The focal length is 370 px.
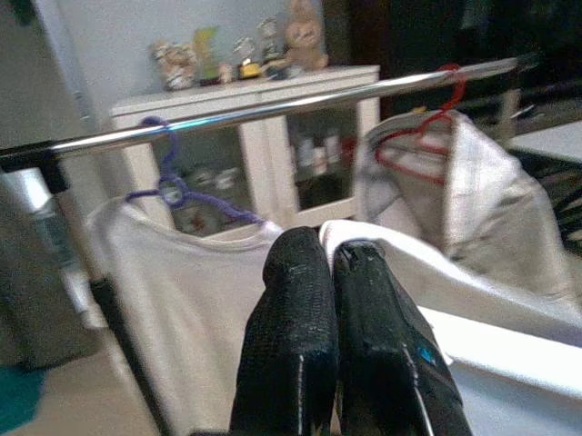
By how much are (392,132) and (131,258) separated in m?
0.491

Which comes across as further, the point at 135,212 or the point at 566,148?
the point at 566,148

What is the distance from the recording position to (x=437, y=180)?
2.065ft

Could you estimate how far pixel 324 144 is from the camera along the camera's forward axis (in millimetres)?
1156

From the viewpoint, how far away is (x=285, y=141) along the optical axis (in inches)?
40.08

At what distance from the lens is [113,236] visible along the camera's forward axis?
0.496 m

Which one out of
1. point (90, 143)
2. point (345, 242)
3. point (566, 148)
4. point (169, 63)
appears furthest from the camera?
point (169, 63)

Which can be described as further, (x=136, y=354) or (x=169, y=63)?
(x=169, y=63)

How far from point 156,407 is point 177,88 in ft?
3.218

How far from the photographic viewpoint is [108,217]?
48.7 centimetres

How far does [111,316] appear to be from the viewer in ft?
1.682

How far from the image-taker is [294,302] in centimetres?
6.6

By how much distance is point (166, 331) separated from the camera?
1.814 feet

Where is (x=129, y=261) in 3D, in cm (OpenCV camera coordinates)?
(-22.4, 5.8, 50.9)

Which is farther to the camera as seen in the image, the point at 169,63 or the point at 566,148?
the point at 169,63

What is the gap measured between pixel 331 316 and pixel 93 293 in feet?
1.664

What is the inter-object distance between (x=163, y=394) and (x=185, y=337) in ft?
0.402

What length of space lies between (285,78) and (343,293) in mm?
1010

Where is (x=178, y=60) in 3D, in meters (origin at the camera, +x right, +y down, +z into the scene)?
(-0.372, -0.525, 1.206)

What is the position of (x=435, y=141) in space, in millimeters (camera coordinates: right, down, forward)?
(243, -133, 620)

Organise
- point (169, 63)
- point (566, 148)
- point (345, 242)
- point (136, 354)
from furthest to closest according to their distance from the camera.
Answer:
point (169, 63) → point (566, 148) → point (136, 354) → point (345, 242)

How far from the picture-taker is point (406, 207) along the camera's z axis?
2.311 ft

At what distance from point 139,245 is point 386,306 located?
1.612ft
